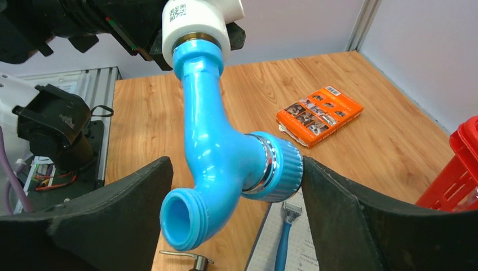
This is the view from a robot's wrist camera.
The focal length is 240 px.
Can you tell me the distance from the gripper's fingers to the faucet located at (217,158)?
53 mm.
